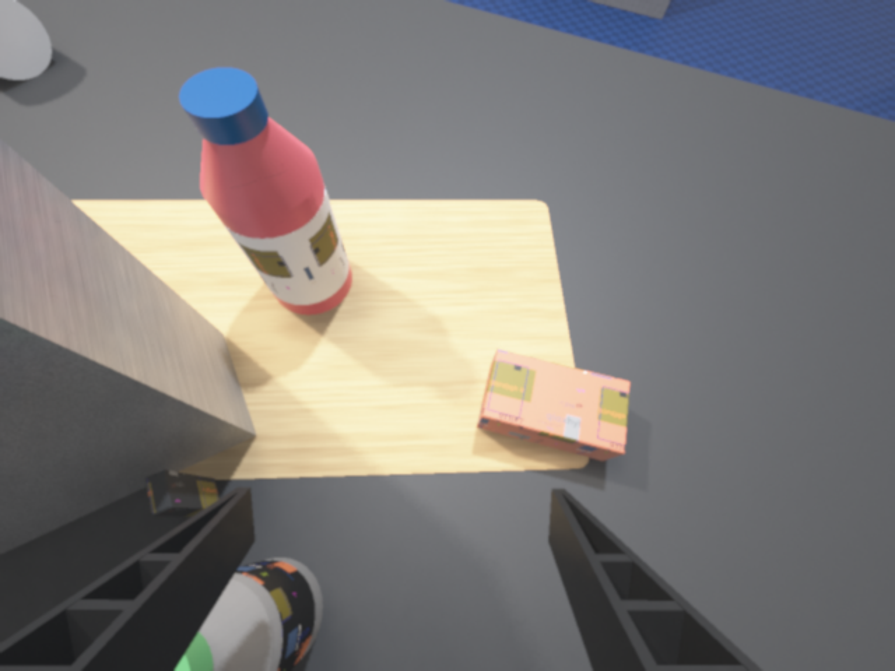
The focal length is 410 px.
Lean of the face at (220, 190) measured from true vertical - 29°
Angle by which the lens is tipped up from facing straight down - 24°
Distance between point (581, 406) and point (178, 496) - 8.3 inches
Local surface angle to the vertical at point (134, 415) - 0°
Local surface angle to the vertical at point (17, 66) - 0°
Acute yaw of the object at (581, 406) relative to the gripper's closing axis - 14°
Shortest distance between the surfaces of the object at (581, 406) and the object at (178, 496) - 6.0 inches
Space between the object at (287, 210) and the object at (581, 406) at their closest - 4.4 inches
